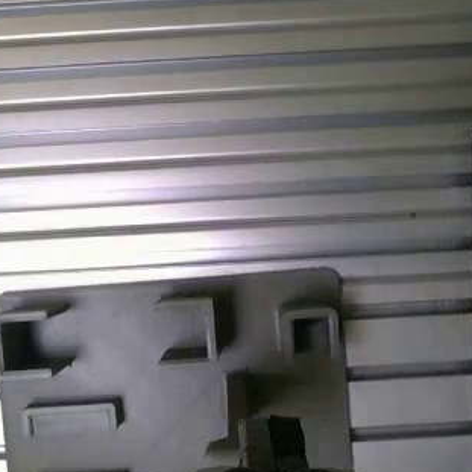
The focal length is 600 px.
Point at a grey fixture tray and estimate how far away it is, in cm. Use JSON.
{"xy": [125, 380], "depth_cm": 37.5}
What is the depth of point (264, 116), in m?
0.37
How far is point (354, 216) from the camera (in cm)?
37.3
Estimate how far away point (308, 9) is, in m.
0.36
